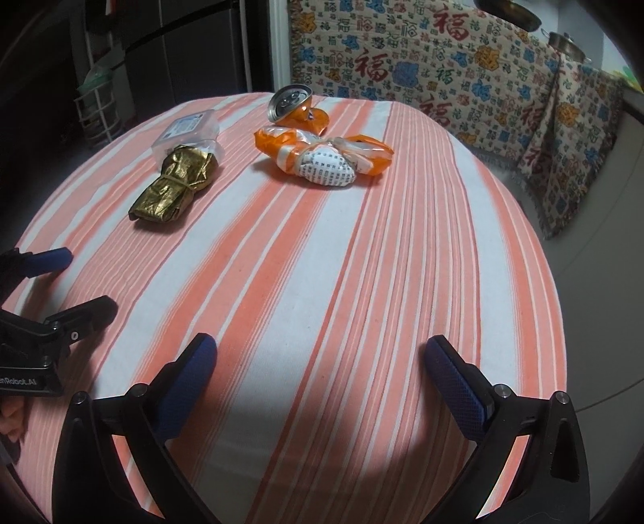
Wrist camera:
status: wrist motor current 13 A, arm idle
Q1. How much is the distance from pixel (372, 210) to the gold wrapper at pixel (177, 183) (centimeters)? Number only.
A1. 14.3

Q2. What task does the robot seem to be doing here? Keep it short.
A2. picking up or sorting small packaged items

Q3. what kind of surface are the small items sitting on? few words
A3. table with a striped cloth

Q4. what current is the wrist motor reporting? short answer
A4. 13 A

Q5. Measure how much further back the gold wrapper at pixel (177, 183) is relative to pixel (357, 412). In centimeters, please. Number only.
A5. 6.5

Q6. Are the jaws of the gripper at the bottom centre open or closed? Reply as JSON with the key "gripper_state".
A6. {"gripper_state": "open"}

